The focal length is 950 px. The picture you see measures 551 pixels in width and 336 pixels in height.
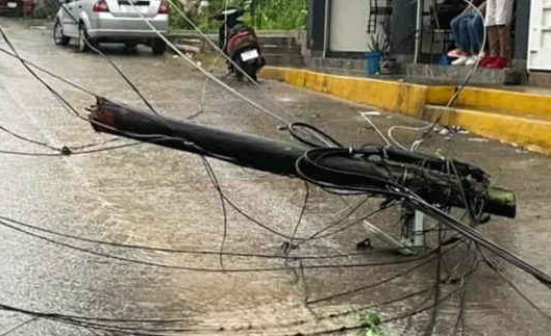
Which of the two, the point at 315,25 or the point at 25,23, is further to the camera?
the point at 25,23

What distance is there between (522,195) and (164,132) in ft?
10.5

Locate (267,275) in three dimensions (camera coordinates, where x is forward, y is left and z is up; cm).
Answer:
(493, 4, -55)

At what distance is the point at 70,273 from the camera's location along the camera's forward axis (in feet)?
15.8

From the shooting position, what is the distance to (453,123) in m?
10.1

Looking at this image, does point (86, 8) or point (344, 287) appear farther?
point (86, 8)

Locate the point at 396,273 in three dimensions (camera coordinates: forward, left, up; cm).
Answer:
(503, -63, -55)

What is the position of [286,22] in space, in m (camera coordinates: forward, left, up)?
(20.84, -0.25, 3.20)

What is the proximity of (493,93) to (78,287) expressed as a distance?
21.3 feet

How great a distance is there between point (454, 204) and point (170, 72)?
448 inches

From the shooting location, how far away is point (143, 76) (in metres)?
15.0

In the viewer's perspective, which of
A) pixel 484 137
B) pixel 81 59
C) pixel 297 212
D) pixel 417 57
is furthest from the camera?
pixel 81 59

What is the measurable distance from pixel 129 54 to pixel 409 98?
991cm

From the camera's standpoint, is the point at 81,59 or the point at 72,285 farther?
the point at 81,59

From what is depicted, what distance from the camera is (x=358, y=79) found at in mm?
12375

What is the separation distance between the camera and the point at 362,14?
15.8 metres

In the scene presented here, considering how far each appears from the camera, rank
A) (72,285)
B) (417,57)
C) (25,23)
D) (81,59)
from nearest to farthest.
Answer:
(72,285) < (417,57) < (81,59) < (25,23)

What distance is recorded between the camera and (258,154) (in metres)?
4.83

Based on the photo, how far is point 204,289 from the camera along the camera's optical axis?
4.65 m

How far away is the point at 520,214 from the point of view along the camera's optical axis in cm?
632

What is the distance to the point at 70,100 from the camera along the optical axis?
448 inches

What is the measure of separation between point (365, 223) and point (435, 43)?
888 cm

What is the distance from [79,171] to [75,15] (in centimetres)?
1309
